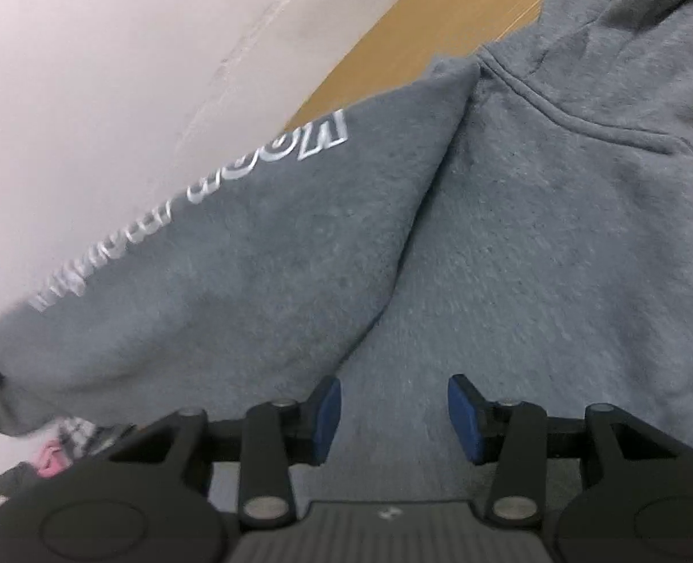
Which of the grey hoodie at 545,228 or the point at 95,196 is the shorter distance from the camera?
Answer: the grey hoodie at 545,228
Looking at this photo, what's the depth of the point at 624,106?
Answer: around 14.9 cm
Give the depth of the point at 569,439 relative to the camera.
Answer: around 8.6 cm
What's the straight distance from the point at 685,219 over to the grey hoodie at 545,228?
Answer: around 6.4 cm
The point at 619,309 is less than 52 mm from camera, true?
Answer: no
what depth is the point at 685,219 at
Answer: around 11.3 cm
